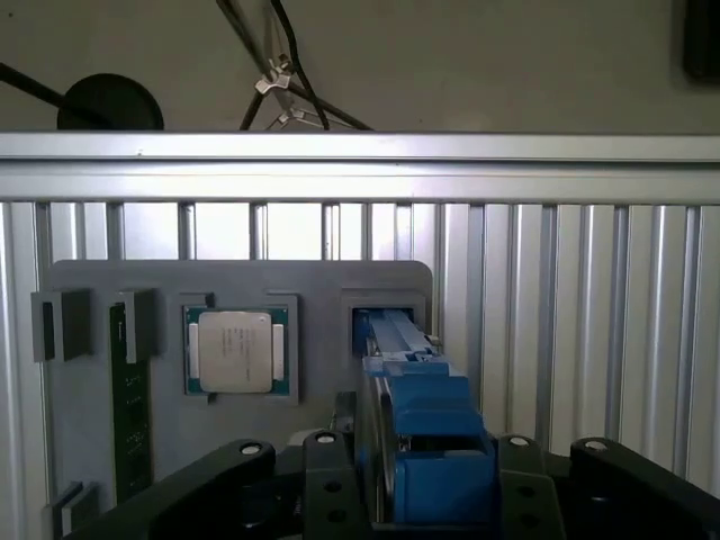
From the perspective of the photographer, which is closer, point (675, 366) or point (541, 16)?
point (675, 366)

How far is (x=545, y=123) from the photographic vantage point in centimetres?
104.5

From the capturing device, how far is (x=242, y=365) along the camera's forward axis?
8.85 inches

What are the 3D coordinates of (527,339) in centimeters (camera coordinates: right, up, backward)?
(9.2, -3.7, -24.6)

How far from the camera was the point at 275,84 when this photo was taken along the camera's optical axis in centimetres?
70.0

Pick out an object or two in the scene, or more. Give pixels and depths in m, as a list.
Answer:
- disk [428, 433]: 0.098 m
- square silver chip [236, 352]: 0.224 m
- green memory stick [129, 405]: 0.223 m

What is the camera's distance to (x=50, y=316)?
218 mm

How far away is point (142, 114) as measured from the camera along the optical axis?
1.032 meters

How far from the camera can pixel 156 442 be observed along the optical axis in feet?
0.793

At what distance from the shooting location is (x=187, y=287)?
0.235 m

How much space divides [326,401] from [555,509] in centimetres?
17.3

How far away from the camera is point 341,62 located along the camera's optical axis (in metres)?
1.036

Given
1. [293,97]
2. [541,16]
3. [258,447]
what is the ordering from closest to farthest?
1. [258,447]
2. [293,97]
3. [541,16]

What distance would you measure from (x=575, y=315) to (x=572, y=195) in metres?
0.067

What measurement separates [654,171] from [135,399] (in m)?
0.307

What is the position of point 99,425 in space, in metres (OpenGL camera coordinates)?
(-0.146, -0.085, -0.242)

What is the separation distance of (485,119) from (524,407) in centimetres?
93.1

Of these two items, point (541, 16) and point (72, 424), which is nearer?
point (72, 424)
